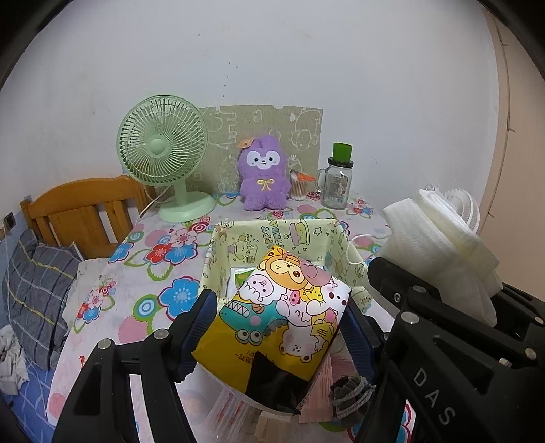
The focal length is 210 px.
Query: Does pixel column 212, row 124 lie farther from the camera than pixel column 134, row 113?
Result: Yep
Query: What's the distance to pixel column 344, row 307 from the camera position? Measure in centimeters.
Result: Approximately 9 cm
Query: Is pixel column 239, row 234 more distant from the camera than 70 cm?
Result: Nope
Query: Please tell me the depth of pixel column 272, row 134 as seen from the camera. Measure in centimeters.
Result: Approximately 59 cm
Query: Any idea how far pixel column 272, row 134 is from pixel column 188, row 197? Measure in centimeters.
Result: Approximately 32 cm
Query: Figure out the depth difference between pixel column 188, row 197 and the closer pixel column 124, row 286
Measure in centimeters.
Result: Approximately 27 cm
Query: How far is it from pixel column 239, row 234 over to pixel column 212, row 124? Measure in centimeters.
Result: Approximately 43 cm
